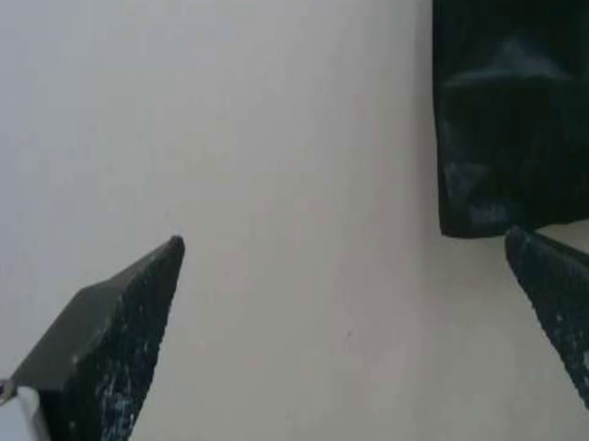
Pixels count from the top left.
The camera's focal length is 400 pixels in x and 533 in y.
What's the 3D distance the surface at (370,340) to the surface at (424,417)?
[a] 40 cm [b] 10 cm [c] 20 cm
[b] 10 cm
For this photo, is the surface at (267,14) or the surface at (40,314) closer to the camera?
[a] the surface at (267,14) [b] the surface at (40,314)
[a] the surface at (267,14)
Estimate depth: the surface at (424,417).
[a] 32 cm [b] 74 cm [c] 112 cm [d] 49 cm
[d] 49 cm
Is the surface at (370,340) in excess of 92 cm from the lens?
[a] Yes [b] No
[b] No
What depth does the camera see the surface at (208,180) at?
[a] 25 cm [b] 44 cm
[b] 44 cm
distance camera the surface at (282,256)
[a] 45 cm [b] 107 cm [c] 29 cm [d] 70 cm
[a] 45 cm
